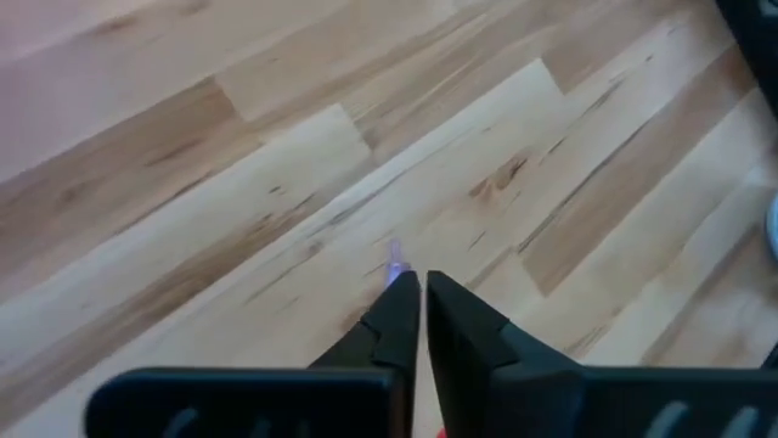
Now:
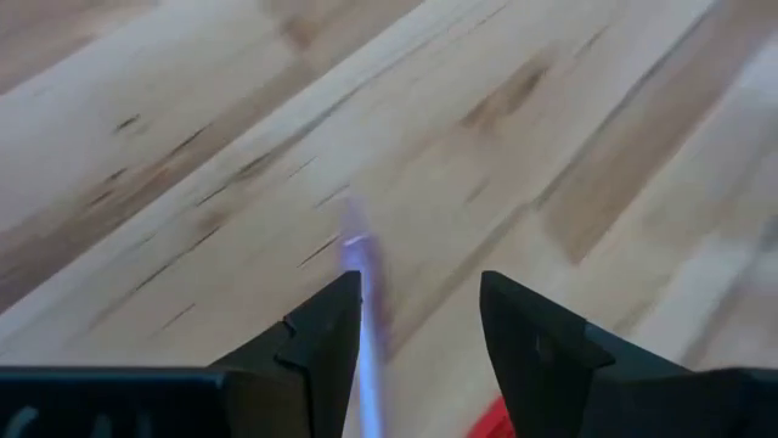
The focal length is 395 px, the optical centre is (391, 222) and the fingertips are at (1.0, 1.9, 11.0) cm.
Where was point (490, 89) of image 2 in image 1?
[488, 173]
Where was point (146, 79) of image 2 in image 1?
[287, 165]
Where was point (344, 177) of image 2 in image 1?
[392, 225]
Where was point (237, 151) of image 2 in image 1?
[332, 206]
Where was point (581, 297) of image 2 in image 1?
[547, 320]
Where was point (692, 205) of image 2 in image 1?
[638, 258]
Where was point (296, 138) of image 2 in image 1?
[366, 200]
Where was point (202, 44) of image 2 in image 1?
[319, 146]
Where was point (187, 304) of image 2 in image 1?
[297, 295]
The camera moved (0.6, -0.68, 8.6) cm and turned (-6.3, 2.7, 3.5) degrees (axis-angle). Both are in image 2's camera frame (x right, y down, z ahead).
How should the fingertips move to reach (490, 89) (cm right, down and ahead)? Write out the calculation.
In image 1: (488, 173)
Lens distortion: small
Without the rotation = (488, 173) rotated by (6.3, -2.7, -3.5) degrees = (466, 123)
Disparity in y = 123 - 89 = 34 px
Pixels from centre = 123 - 222 = -99 px
Depth = (focal length * move down - pixels from centre * move ahead) / disparity = (395 * (-0.68) - (-99) * 8.6) / 34 = (-268.6 - (-851.4)) / 34 = 582.8 / 34 = 17.1 cm
Right of the camera = (x - centre x) * depth / focal length = (490 - 391) * 17.1 / 395 = 4.3 cm
Down from the camera = (y - centre y) * depth / focal length = (89 - 222) * 17.1 / 395 = -5.8 cm
From the fingertips = (right, down, depth) - fingertips = (4.3, -5.8, 17.1) - (1.0, 1.9, 11.0) = (3.3, -7.7, 6.1) cm
If I closed now, would that point be between the fingertips? no
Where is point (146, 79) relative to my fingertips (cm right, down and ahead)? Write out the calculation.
In image 1: (287, 165)
Lens distortion: small
Without the rotation = (287, 165) rotated by (6.3, -2.7, -3.5) degrees = (260, 126)
Disparity in x = 260 - 146 = 114 px
Pixels from centre = 260 - 391 = -131 px
Depth = (focal length * move right - pixels from centre * move ahead) / disparity = (395 * 0.6 - (-131) * 8.6) / 114 = (237 - (-1126.6)) / 114 = 1363.6 / 114 = 12.0 cm
Right of the camera: about -7.6 cm
Down from the camera: about -4.4 cm
From the fingertips = (right, down, depth) - fingertips = (-7.6, -4.4, 12.0) - (1.0, 1.9, 11.0) = (-8.6, -6.3, 1.0) cm
If I closed now, would that point be between the fingertips? no
